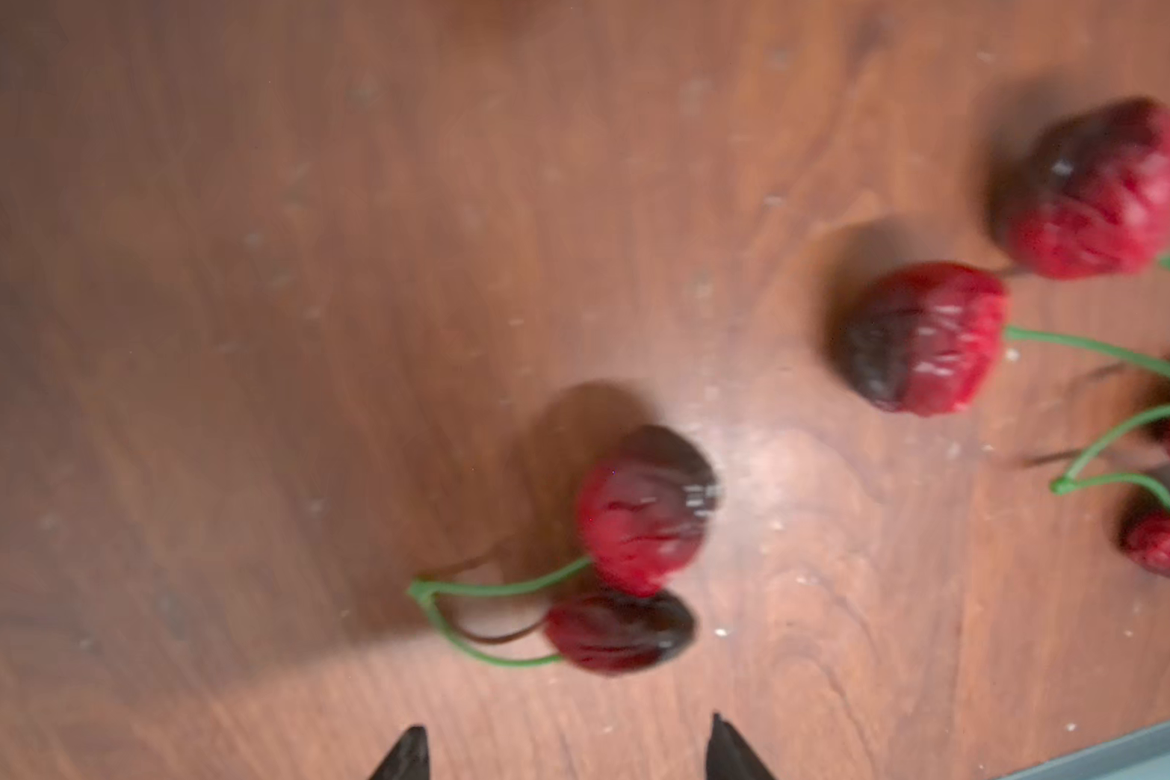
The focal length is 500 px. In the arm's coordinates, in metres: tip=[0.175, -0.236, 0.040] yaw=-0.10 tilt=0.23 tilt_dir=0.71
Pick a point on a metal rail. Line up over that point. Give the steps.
Metal rail: at (1106, 779)
Spot straight below the gripper: (546, 640)
Gap right in the picture: about 0.206 m
Gap up in the picture: about -0.082 m
Picture right, in the arm's axes = (cos(yaw), sin(yaw)) = (cos(-0.10), sin(-0.10)) = (0.995, -0.100)
Picture up, in the arm's axes = (-sin(yaw), cos(yaw)) = (0.100, 0.995)
Move = gap right * picture right + gap up * picture up = 0.206 * (0.995, -0.100) + (-0.082) * (0.100, 0.995) = (0.197, -0.102) m
Target = tip + move = (0.175, -0.236) + (0.197, -0.102) = (0.372, -0.338) m
Distance to move = sqrt(0.197^2 + (-0.102)^2) = 0.222 m
Lined up before the move (within 0.02 m)? 0.222 >= 0.02, so no
